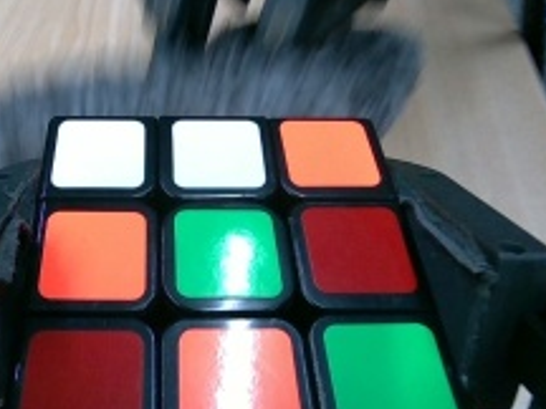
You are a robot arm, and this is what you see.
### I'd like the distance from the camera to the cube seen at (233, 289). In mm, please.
82

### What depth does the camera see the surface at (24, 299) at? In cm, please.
7.5

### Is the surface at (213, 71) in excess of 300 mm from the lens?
Nope

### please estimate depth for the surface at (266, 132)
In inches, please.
4.0

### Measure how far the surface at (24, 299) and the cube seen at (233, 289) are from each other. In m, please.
0.031

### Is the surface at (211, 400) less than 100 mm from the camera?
Yep

